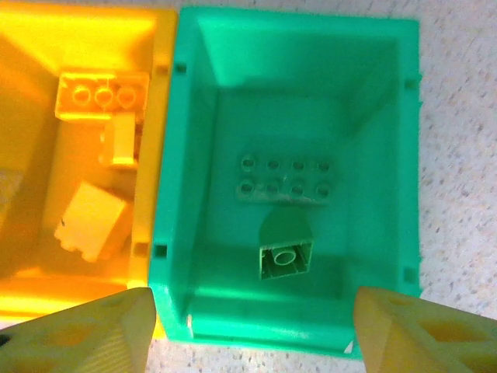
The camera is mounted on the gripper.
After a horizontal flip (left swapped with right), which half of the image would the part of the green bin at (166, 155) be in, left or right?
right

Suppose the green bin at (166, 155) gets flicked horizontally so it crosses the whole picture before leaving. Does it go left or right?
right

